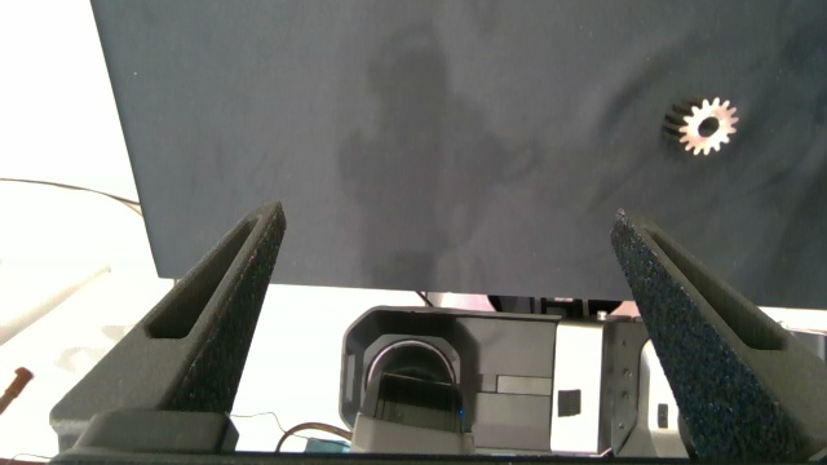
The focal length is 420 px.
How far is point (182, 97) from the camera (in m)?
0.331
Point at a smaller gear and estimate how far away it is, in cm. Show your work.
Position in the image: (699, 122)
Opposite edges: (679, 103), (728, 142)
Span in pixels = sqrt((728 - 679)**2 + (142 - 103)**2) = 63 px
True span ~ 4.6 cm
Distance = focal length * true span / span in pixels = 420 * 4.6 / 63 = 30.7 cm
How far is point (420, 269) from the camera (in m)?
0.391
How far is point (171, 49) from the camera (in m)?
0.317
